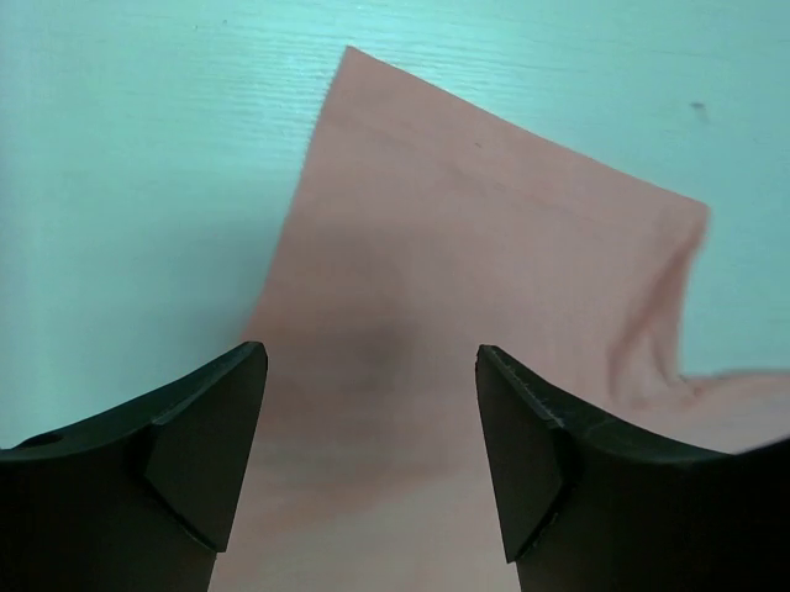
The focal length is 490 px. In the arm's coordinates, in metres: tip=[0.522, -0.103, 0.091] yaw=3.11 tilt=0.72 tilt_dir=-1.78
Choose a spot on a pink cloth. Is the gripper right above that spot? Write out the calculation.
Pink cloth: pixel (446, 233)
Where the gripper would land: (350, 307)
Error right in the picture ≈ 0.044 m
Error up in the picture ≈ 0.033 m
Picture right, in the arm's axes = (cos(yaw), sin(yaw)) = (cos(3.11), sin(3.11)) = (-1.000, 0.032)
Picture up, in the arm's axes = (-sin(yaw), cos(yaw)) = (-0.032, -1.000)
Move = error right · picture right + error up · picture up = 0.044 · (-1.000, 0.032) + 0.033 · (-0.032, -1.000) = (-0.045, -0.032) m
New position = tip + move = (0.522, -0.103) + (-0.045, -0.032) = (0.477, -0.135) m
Distance to move = √((-0.045)² + (-0.032)²) = 0.055 m
Lined up (within 0.02 m)? 0.055 ≥ 0.02, so no
